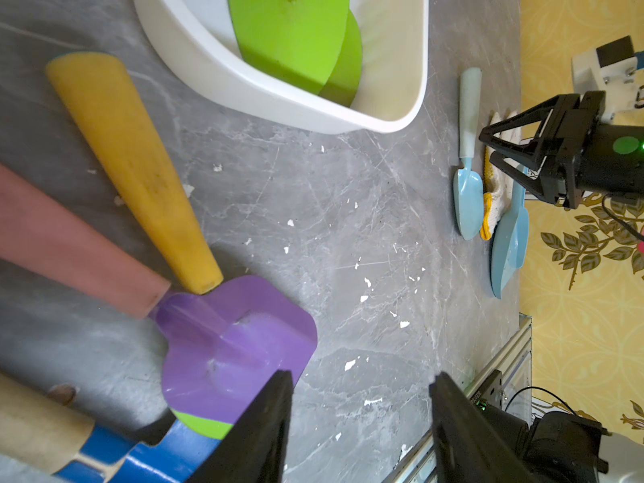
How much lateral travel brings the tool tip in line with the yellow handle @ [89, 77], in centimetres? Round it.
Left 10cm
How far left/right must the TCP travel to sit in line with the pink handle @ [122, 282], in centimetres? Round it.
Left 9cm
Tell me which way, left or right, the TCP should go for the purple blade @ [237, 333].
Left
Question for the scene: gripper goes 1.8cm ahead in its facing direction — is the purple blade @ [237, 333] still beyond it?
Yes
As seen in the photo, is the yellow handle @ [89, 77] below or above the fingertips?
Above
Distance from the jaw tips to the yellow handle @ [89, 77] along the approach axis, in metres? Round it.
0.06m
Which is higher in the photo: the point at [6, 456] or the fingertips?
The fingertips
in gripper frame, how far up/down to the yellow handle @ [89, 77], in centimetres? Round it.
Up 9cm
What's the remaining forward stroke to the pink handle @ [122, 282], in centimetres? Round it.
2cm
